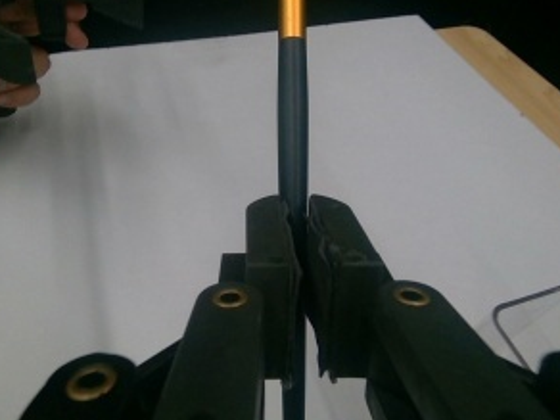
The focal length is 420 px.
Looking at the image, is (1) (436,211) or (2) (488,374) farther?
(1) (436,211)

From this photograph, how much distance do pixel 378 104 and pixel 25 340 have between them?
1.136 ft

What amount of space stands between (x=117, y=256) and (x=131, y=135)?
0.396 feet

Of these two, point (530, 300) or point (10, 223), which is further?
point (10, 223)

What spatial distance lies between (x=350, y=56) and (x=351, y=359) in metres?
0.426

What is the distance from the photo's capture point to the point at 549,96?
47.5 cm

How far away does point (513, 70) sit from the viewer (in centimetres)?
50.3

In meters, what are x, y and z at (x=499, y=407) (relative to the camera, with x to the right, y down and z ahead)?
(0.024, 0.022, 0.047)

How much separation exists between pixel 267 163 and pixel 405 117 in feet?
0.485

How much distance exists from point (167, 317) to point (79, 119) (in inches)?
8.13

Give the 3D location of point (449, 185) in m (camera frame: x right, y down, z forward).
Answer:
(0.138, -0.021, 0.348)

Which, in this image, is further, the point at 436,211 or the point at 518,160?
the point at 518,160

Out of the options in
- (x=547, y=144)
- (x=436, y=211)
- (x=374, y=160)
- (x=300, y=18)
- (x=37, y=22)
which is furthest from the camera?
(x=547, y=144)

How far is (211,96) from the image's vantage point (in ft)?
1.276

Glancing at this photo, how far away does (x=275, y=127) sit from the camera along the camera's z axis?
37.1 centimetres

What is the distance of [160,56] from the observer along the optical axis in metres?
0.421

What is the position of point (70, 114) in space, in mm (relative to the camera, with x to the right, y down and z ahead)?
(-186, -85, 358)

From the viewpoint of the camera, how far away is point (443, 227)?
0.320 m

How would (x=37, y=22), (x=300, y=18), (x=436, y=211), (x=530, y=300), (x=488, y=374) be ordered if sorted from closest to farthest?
(x=488, y=374) < (x=300, y=18) < (x=530, y=300) < (x=37, y=22) < (x=436, y=211)

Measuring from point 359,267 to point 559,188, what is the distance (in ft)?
1.184

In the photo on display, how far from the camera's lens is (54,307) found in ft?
0.818

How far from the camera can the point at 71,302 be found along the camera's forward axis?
0.830ft

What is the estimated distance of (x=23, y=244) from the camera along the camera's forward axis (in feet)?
0.901
